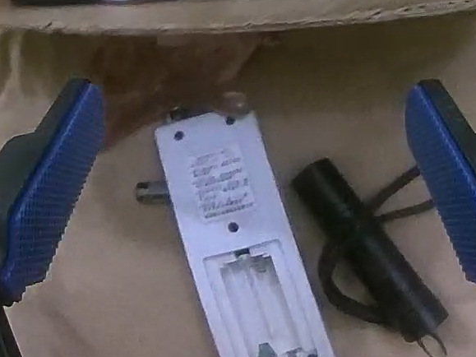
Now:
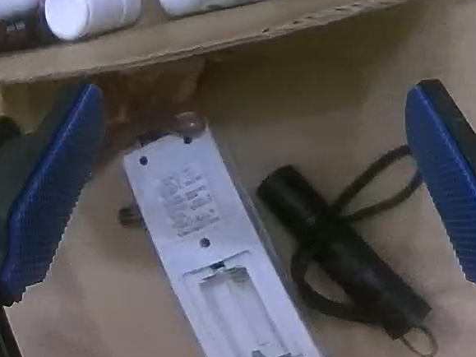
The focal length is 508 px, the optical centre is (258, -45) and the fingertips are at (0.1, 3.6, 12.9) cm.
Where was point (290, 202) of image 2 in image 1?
[327, 196]
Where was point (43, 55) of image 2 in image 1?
[80, 11]
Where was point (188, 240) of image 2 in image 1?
[215, 223]
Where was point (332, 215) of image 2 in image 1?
[367, 213]
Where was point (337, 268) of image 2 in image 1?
[364, 267]
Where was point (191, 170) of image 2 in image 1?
[230, 151]
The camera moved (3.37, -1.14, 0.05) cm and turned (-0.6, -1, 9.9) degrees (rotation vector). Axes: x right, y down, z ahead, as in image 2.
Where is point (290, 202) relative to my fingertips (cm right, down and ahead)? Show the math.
Match in image 1: (327, 196)
Lens distortion: too large to triangulate
Estimated depth ≈ 18.7 cm
Right of the camera ≈ 1.3 cm
Down from the camera ≈ 10.0 cm
Offset = (right, down, depth) - fingertips = (1.3, 10.0, 18.7) - (0.1, 3.6, 12.9) = (1.2, 6.4, 5.8) cm
Between the fingers? no
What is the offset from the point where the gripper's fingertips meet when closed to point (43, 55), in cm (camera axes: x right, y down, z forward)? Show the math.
Match in image 1: (80, 11)
Lens distortion: too large to triangulate
Estimated depth ≈ 19.8 cm
Right of the camera ≈ -9.1 cm
Down from the camera ≈ 4.2 cm
Offset = (right, down, depth) - fingertips = (-9.1, 4.2, 19.8) - (0.1, 3.6, 12.9) = (-9.2, 0.6, 6.9) cm
Between the fingers? no
